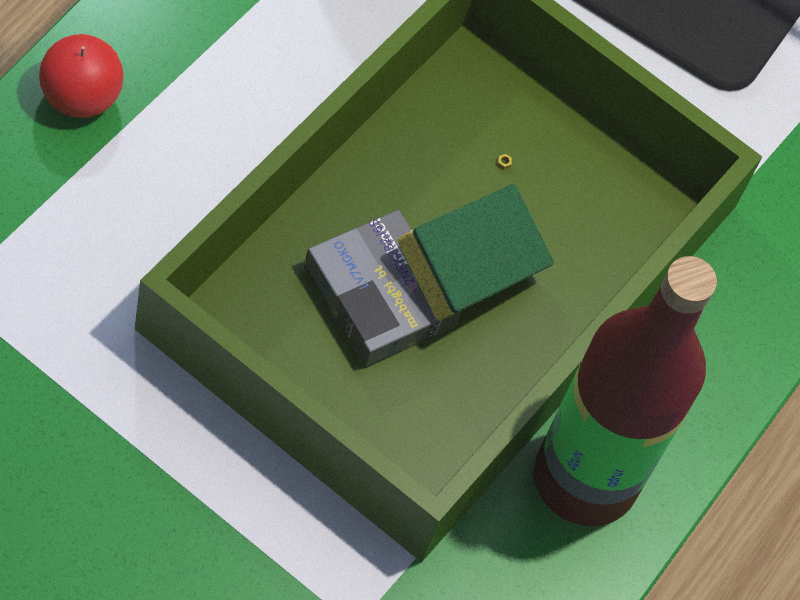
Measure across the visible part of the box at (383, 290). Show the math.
Real size ≈ 9.4 cm
Opposite edges: (348, 231), (416, 344)
Size in pixels = √((416 − 348)² + (344 − 231)²) = 132 px
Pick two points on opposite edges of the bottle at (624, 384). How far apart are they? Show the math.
Real size ≈ 7.4 cm
Opposite edges: (580, 363), (685, 414)
Size in pixels = √((685 − 580)² + (414 − 363)²) = 117 px
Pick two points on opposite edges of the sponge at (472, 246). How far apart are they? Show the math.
Real size ≈ 6.4 cm
Opposite edges: (455, 210), (495, 292)
Size in pixels = √((495 − 455)² + (292 − 210)²) = 91 px
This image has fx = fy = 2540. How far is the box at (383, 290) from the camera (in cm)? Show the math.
Distance = focal length × real size ÷ size in pixels = 2540 × 9.4 ÷ 132 = 180.9 cm
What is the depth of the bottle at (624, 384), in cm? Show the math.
Distance = focal length × real size ÷ size in pixels = 2540 × 7.4 ÷ 117 = 160.6 cm
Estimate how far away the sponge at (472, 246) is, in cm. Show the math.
Distance = focal length × real size ÷ size in pixels = 2540 × 6.4 ÷ 91 = 178.6 cm
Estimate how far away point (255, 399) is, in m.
1.72
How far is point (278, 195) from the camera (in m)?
1.81
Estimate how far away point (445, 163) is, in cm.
187.2
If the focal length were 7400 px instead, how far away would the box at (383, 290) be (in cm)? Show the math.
Distance = focal length × real size ÷ size in pixels = 7400 × 9.4 ÷ 132 = 527.0 cm
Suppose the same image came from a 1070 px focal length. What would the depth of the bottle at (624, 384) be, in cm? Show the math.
Distance = focal length × real size ÷ size in pixels = 1070 × 7.4 ÷ 117 = 67.7 cm
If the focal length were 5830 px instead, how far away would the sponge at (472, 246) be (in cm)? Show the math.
Distance = focal length × real size ÷ size in pixels = 5830 × 6.4 ÷ 91 = 410.0 cm
